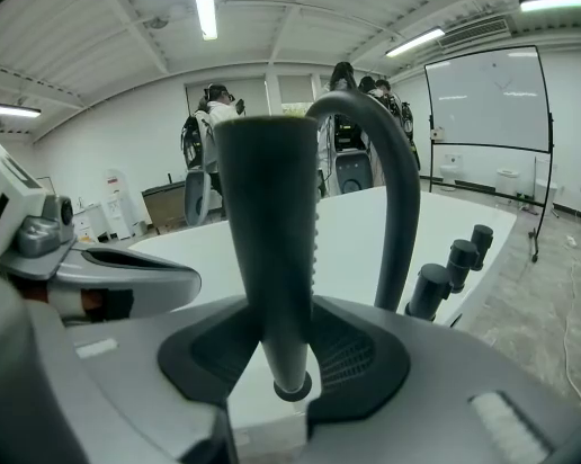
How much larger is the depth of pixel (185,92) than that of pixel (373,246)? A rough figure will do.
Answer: Around 1153mm deeper.
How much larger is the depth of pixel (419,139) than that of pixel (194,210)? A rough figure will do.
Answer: Around 1746mm deeper.
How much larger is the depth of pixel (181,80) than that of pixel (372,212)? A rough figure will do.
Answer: Around 1070mm deeper.
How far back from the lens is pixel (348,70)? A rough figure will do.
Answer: 956mm.
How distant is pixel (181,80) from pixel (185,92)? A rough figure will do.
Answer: About 259mm apart.
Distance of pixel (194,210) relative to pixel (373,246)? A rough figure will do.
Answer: approx 1266mm
